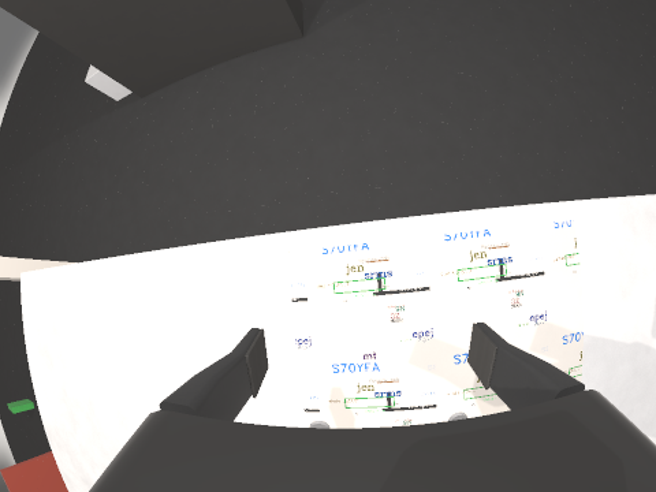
[request] Find the depth of pixel (340, 302). Use centimetres.
[reply] 20.4 cm
[request] Quick one: depth of pixel (391, 237)? Use centimetres.
[reply] 20.0 cm
[request] Is pixel (617, 334) or pixel (343, 163) the nearer one?
[reply] Pixel (617, 334)
[request] Depth to pixel (86, 372), please. Use centimetres.
[reply] 26.8 cm
[request] How far is pixel (86, 372) from pixel (192, 289)? Use centimetres.
[reply] 21.7 cm
